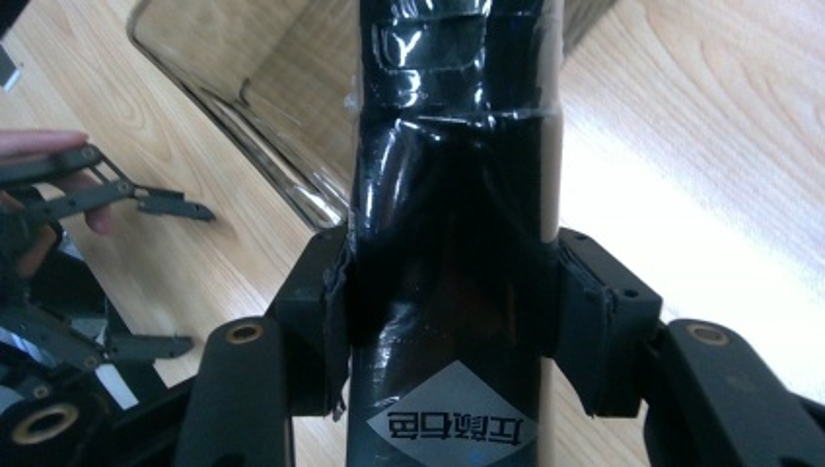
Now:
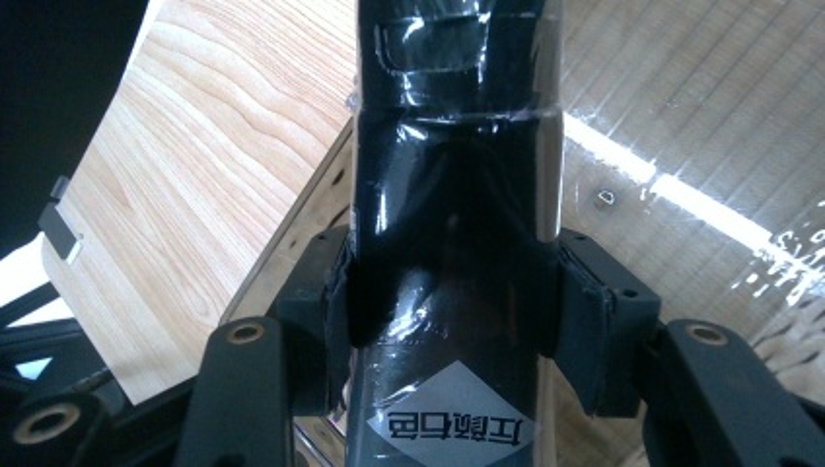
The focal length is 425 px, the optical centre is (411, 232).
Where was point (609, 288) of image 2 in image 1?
on the gripper
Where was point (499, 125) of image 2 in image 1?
moved
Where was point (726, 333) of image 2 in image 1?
on the gripper
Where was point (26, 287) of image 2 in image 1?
out of view
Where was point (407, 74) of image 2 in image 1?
moved
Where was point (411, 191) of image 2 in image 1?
moved
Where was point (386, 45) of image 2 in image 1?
moved
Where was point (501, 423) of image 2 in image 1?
moved
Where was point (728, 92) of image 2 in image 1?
out of view
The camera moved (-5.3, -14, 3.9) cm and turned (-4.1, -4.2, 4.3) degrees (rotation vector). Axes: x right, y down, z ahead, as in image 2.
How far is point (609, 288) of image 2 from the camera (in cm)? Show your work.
In image 1: it moves with the camera, so can't triangulate
Depth by eye ≈ 7.4 cm
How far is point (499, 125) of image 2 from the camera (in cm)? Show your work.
In image 1: it moved, so can't triangulate
Depth by eye ≈ 7.5 cm
